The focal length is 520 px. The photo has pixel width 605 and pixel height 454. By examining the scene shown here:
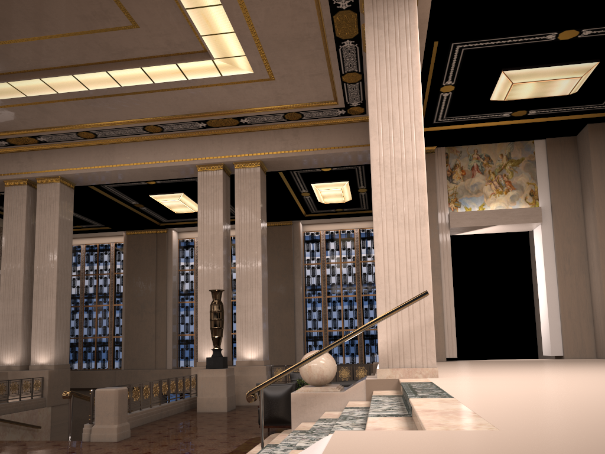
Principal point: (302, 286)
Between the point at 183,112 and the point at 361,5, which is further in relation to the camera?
the point at 183,112

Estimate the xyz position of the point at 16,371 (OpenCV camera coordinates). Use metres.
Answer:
(-7.65, 2.27, 13.94)

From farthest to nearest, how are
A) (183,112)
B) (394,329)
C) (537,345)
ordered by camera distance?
1. (537,345)
2. (183,112)
3. (394,329)

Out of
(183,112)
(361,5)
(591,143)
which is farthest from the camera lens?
(183,112)

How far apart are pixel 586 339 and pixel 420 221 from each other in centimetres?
782

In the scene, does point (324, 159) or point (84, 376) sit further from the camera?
point (84, 376)

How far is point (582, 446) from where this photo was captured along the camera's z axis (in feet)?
6.51

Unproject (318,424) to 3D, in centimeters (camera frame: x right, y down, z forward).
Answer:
(16, 143, 542)

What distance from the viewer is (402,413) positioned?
4.17m

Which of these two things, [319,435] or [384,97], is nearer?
[319,435]

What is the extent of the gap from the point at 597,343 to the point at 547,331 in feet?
3.52

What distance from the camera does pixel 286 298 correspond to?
2017 cm

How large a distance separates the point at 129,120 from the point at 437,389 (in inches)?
458

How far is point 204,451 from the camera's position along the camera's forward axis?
7137mm

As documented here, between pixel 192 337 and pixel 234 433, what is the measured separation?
1310cm

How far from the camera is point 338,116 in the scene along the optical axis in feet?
43.6

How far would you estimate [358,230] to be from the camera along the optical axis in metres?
20.7

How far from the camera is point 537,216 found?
41.1 feet

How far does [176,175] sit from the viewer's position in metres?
14.8

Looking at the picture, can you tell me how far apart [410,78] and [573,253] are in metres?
7.76

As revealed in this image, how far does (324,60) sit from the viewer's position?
10848 millimetres

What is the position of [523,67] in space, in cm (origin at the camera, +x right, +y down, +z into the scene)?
(414, -411, 976)

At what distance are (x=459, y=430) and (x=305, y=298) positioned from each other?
720 inches
